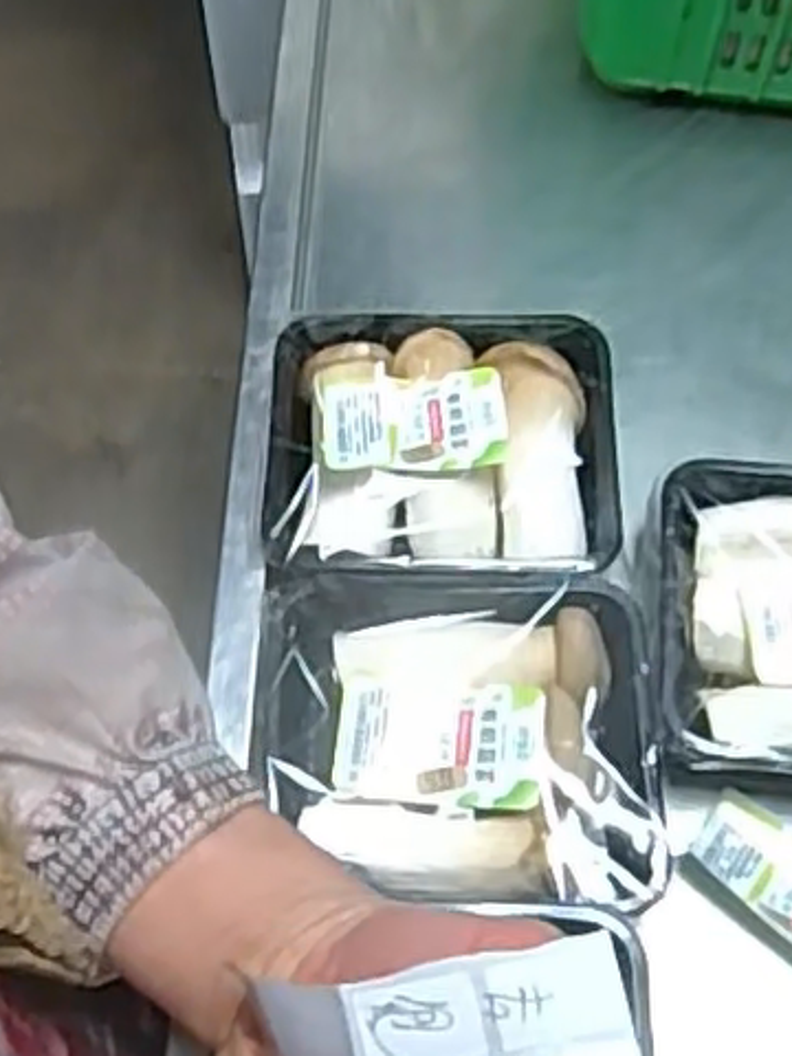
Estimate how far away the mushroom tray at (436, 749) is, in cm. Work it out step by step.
Opposite edges: (263, 751), (657, 751)
Real span ≈ 15.9 cm
Span in the image = 657 − 263 = 394 px
Focal length ≈ 1310 px
Distance from the camera = focal length × real span ÷ span in the image = 1310 × 15.9 ÷ 394 = 52.9 cm
